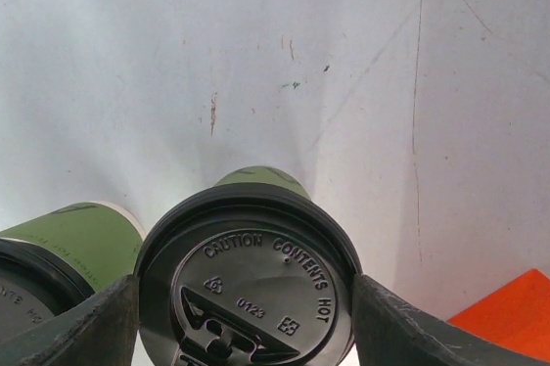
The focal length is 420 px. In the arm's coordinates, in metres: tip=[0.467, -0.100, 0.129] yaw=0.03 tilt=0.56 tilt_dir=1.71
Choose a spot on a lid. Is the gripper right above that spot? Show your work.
Lid: pixel (247, 266)
Going straight down, the gripper lands at: (246, 283)
Gap right in the picture ≈ 0.001 m
Gap up in the picture ≈ 0.007 m
Picture right, in the arm's axes = (cos(yaw), sin(yaw)) = (cos(0.03), sin(0.03)) = (1.000, 0.030)
Picture up, in the arm's axes = (-sin(yaw), cos(yaw)) = (-0.030, 1.000)
Move = gap right × picture right + gap up × picture up = 0.001 × (1.000, 0.030) + 0.007 × (-0.030, 1.000) = (0.001, 0.007) m
Goal = tip + move = (0.467, -0.100) + (0.001, 0.007) = (0.468, -0.093) m
Length of the move = √(0.001² + 0.007²) = 0.007 m
Lined up (within 0.02 m)? 0.007 < 0.02, so yes
